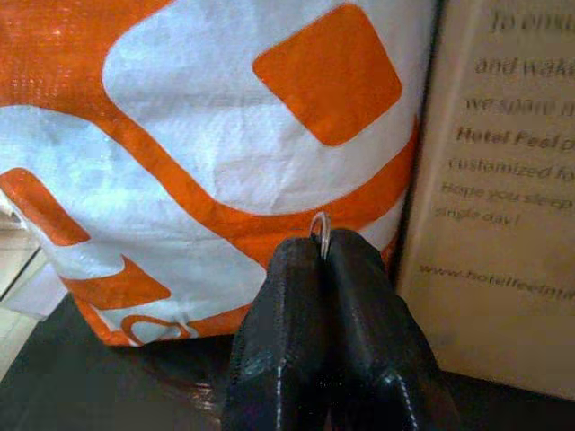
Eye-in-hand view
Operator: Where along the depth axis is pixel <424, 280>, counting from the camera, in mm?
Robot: about 225 mm
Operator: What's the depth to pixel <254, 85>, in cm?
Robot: about 16.7 cm
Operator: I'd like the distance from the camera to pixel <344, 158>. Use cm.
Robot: about 20.0 cm
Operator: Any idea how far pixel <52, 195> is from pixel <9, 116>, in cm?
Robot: about 4.9 cm
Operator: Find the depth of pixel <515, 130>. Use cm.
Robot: about 14.9 cm
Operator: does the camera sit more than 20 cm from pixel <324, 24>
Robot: no
